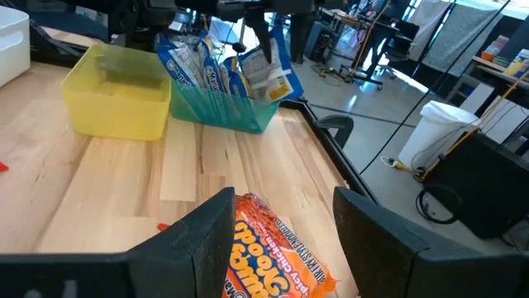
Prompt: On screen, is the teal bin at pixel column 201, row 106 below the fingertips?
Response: No.

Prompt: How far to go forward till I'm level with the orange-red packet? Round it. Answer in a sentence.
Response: The remaining forward travel before the fingers are even with the orange-red packet is 4 inches.

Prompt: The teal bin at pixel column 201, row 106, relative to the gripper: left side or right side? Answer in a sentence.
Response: For alignment with the teal bin, the direction of travel is left.

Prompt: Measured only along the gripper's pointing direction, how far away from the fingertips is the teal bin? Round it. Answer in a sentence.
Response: Only counting the approach direction, the teal bin is forward of the fingertip plane by 14 inches.

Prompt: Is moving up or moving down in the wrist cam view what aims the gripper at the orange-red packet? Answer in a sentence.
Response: Aiming the end effector at the orange-red packet requires, in the camera image, a move down.

